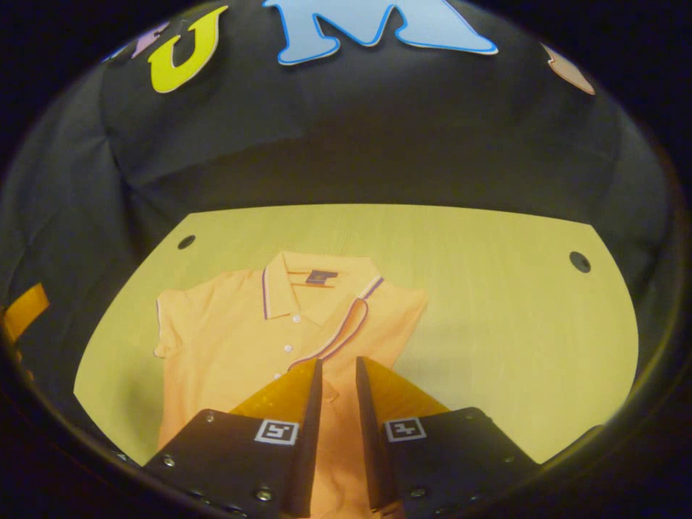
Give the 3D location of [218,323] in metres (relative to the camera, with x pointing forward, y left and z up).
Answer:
(0.285, 0.183, -0.104)

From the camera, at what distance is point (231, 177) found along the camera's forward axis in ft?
1.61

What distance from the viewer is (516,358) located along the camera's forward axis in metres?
0.19

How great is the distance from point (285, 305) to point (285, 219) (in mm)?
267

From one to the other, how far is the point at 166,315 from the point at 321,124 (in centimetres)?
47.7

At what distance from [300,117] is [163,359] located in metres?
0.52

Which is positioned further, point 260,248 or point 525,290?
point 260,248

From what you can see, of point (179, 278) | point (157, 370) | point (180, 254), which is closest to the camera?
point (157, 370)

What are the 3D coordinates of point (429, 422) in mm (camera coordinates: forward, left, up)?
(62, -32, -69)

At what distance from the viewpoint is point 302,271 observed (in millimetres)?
346

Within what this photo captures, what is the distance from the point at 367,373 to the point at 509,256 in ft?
1.08

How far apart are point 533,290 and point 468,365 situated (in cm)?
16.8

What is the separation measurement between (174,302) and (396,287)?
1.226 feet

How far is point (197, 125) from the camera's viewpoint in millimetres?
366

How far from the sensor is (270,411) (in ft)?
0.25

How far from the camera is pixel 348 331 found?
238 millimetres

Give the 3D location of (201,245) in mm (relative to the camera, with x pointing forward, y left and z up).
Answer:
(473, 343, 40)

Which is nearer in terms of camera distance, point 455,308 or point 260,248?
point 455,308

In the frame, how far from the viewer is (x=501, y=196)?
0.38 m

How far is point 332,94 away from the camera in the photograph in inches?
11.68

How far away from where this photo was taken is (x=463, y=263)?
0.32 meters

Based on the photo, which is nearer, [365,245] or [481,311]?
[481,311]

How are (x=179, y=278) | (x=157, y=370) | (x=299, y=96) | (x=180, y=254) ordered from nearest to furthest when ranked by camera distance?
(x=157, y=370) < (x=299, y=96) < (x=179, y=278) < (x=180, y=254)
